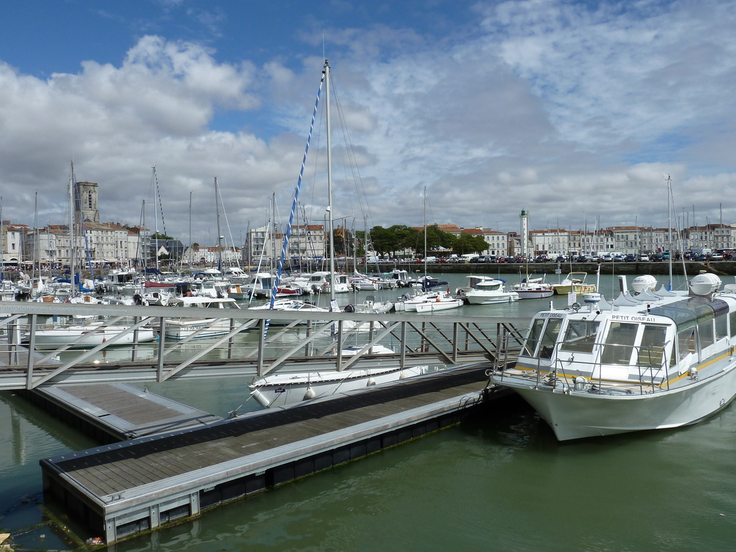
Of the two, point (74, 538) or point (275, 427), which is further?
point (275, 427)

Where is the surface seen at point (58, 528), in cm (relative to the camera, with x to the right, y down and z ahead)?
(-520, 423, 939)

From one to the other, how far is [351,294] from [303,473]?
52.3 metres

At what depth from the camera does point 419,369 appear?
19.3 metres

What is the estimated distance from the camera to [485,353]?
17537 millimetres

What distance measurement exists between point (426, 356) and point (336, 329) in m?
8.88

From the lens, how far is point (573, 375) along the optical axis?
13.1 meters

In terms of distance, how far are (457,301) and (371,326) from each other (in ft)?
115

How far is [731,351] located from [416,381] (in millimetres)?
9491

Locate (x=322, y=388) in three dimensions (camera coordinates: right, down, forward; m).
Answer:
(-1.36, 3.34, 16.76)

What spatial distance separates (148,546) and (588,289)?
5750 cm

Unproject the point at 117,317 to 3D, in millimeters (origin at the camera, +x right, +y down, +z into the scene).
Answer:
(-4730, 779, 10590)

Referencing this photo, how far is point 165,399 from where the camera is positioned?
15328mm

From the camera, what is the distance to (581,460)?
41.1 ft

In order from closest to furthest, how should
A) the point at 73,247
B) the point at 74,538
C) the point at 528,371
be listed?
the point at 74,538
the point at 528,371
the point at 73,247

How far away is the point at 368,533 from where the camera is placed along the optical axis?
9679 millimetres

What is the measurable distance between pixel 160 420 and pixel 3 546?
560 centimetres

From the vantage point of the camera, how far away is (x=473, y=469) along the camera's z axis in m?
12.3

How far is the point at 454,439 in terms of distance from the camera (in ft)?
46.2

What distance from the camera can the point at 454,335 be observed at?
52.8 feet

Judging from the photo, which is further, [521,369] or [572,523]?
[521,369]

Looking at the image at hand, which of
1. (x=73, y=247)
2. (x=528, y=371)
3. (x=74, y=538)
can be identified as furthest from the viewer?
(x=73, y=247)

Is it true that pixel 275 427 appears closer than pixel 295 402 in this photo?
Yes
